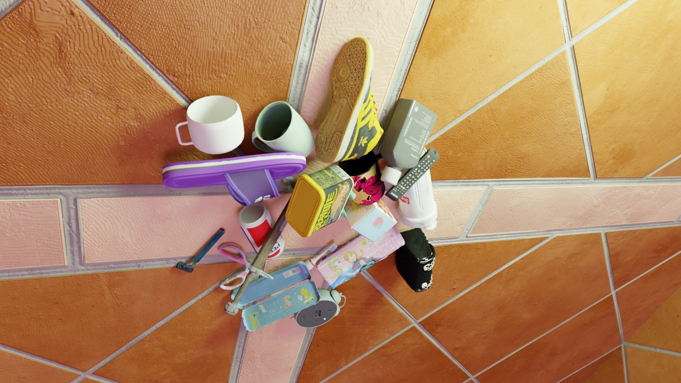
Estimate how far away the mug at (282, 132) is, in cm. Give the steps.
Opposite edges: (251, 138), (313, 138)
Actual span parallel to the image plane: about 11.9 cm
Span in the image = 313 - 251 = 62 px
Focal length: about 490 px
Depth = focal length * actual span / span in the image = 490 * 11.9 / 62 = 94.0 cm
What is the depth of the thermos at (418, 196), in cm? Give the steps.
Opposite edges: (421, 175), (432, 229)
Actual span parallel to the image plane: about 13.0 cm
Span in the image = sqrt((432 - 421)^2 + (229 - 175)^2) = 55 px
Depth = focal length * actual span / span in the image = 490 * 13.0 / 55 = 115.8 cm
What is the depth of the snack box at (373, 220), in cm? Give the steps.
Opposite edges: (349, 200), (379, 238)
Actual span parallel to the image plane: about 11.3 cm
Span in the image = sqrt((379 - 349)^2 + (238 - 200)^2) = 48 px
Depth = focal length * actual span / span in the image = 490 * 11.3 / 48 = 115.4 cm
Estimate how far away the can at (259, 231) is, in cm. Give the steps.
Opposite edges: (248, 206), (274, 258)
Actual span parallel to the image plane: about 12.9 cm
Span in the image = sqrt((274 - 248)^2 + (258 - 206)^2) = 58 px
Depth = focal length * actual span / span in the image = 490 * 12.9 / 58 = 109.0 cm
